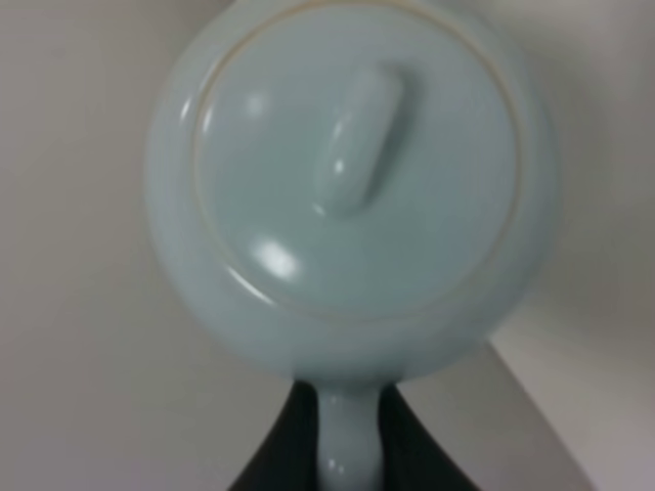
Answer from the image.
**Question:** How far away from the viewer does point 29,233 sit in centimeters? Round it.
**Answer:** The estimated depth of point 29,233 from the camera is 30 cm.

**Question:** How far away from the viewer does point 74,420 sit in centimeters? Round it.
**Answer:** The estimated depth of point 74,420 from the camera is 29 cm.

**Question:** How far away from the viewer does point 46,109 sit in centimeters? Round it.
**Answer:** The estimated depth of point 46,109 from the camera is 31 cm.

**Question:** How far away from the viewer does point 70,89 sit in centimeters? Round it.
**Answer:** The estimated depth of point 70,89 from the camera is 31 cm.

**Question:** How far away from the viewer does point 30,175 sit in centimeters? Round it.
**Answer:** The estimated depth of point 30,175 from the camera is 31 cm.

